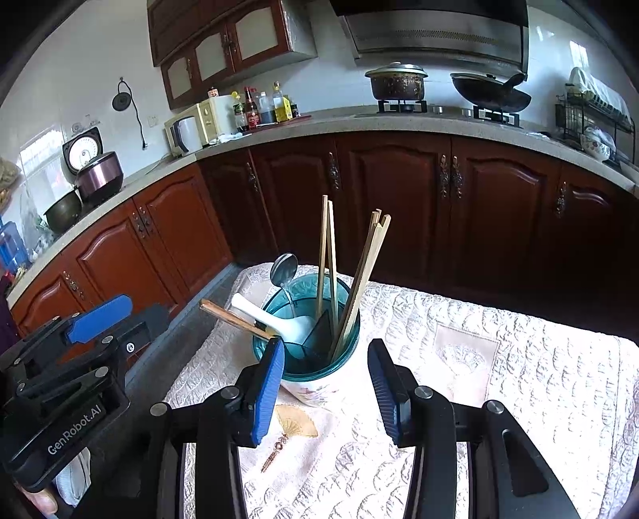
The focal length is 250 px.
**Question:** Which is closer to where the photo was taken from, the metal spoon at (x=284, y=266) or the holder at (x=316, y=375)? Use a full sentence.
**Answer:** Of the metal spoon at (x=284, y=266) and the holder at (x=316, y=375), the camera is closer to the holder.

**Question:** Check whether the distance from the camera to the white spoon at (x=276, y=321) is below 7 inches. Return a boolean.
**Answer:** False

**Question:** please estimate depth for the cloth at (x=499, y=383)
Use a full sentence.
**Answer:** From the viewpoint of this photo, the cloth at (x=499, y=383) is 26.0 centimeters away.

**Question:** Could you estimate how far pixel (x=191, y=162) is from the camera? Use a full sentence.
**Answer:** Along the camera's viewing axis, pixel (x=191, y=162) is 105.5 centimeters out.

